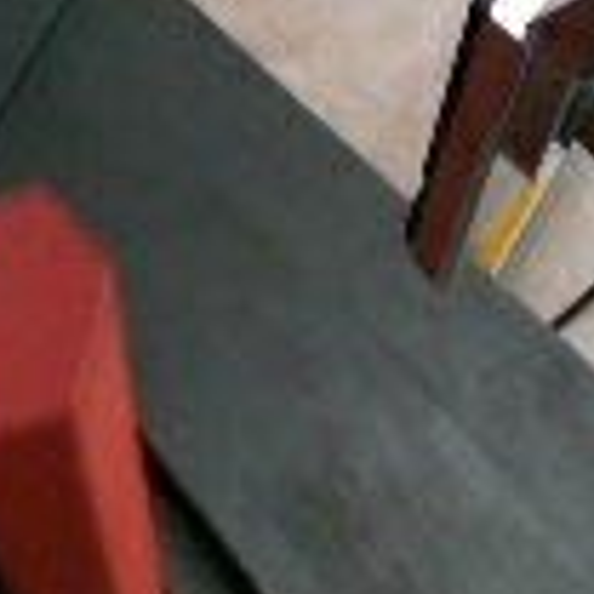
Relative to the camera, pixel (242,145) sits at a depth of 528 mm.
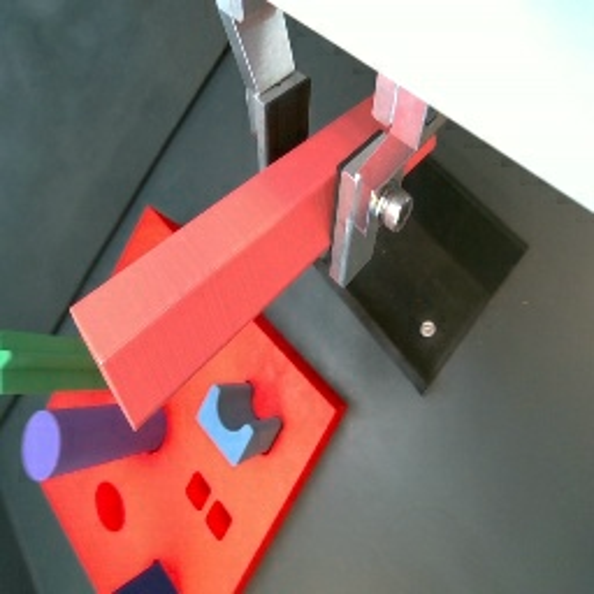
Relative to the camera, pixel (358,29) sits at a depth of 79 mm.
